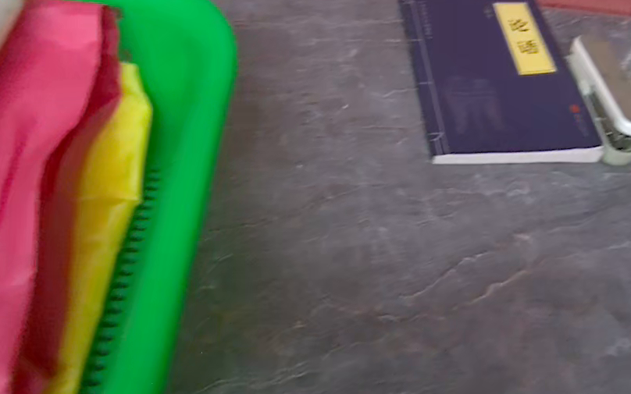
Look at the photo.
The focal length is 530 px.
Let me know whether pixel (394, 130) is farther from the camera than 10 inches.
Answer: Yep.
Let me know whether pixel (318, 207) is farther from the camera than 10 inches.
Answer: Yep.
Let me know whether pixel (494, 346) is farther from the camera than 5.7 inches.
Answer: Yep.
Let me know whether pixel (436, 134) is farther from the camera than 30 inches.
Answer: Nope.
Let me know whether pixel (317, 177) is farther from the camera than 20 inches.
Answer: Nope.
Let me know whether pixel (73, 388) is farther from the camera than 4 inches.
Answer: Yep.
